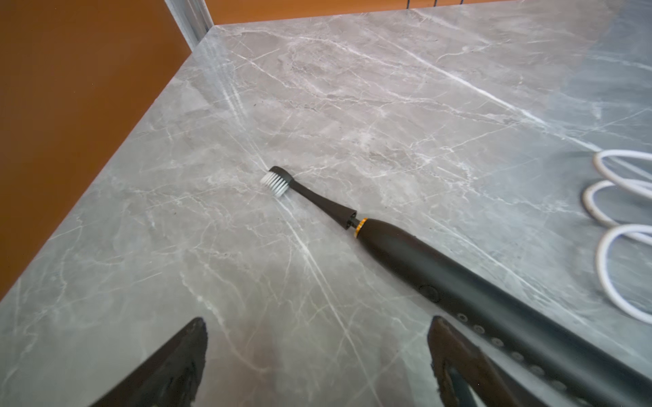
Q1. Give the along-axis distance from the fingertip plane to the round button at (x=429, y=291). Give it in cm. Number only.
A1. 2.1

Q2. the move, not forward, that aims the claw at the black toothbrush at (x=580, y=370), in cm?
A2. right 10.4 / down 1.0

